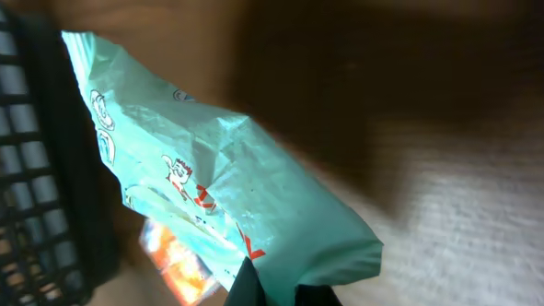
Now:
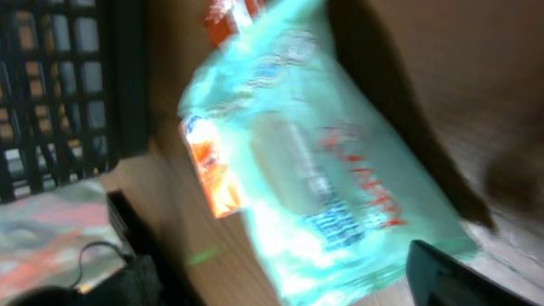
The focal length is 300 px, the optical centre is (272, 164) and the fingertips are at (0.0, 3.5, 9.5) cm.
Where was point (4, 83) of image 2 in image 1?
out of view
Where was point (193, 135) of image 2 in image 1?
[151, 243]
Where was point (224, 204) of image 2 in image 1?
[192, 294]
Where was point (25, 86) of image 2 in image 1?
out of view
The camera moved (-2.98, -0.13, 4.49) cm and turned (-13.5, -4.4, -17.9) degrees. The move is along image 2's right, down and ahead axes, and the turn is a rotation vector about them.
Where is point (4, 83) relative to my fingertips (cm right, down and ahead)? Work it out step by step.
Same point in image 1: out of view, so can't triangulate
Depth by eye ~ 22.9 cm
Right of the camera ~ -20.8 cm
Down from the camera ~ -6.3 cm
From the fingertips = (right, down, depth) - fingertips = (-20.8, -6.3, 22.9) - (0.0, 3.5, 9.5) = (-20.8, -9.8, 13.4) cm
If I closed now, would that point be between the fingertips? no
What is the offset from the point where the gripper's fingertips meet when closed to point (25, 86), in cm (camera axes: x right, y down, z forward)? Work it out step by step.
Same point in image 1: out of view, so can't triangulate
Depth by eye ~ 23.9 cm
Right of the camera ~ -20.0 cm
Down from the camera ~ -6.3 cm
From the fingertips = (right, down, depth) - fingertips = (-20.0, -6.3, 23.9) - (0.0, 3.5, 9.5) = (-20.0, -9.8, 14.4) cm
If I closed now, would that point be between the fingertips? no
